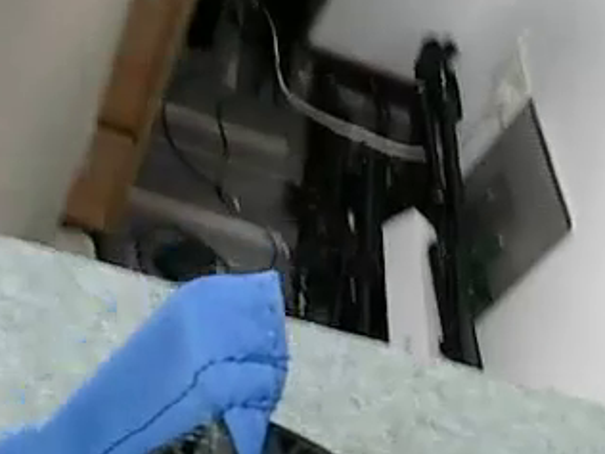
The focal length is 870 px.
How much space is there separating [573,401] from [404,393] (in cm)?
10.7

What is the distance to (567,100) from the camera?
1098mm

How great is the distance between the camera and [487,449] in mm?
467

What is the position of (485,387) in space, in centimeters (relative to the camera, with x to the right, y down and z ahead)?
(10.4, 9.2, 49.4)

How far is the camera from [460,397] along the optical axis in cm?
48.5

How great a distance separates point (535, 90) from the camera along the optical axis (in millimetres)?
1183

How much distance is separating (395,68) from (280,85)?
0.649ft

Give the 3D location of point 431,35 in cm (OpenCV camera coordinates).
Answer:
(20.1, -29.7, 139.7)

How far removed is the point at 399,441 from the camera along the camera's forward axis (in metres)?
0.453

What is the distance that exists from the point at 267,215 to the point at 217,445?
4.122ft

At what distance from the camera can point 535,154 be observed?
1.147 m

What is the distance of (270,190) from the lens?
141.4 centimetres

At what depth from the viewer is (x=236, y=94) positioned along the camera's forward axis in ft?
5.006

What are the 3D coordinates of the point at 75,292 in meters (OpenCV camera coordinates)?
(-0.120, 0.034, 0.457)

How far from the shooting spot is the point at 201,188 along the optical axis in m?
1.366
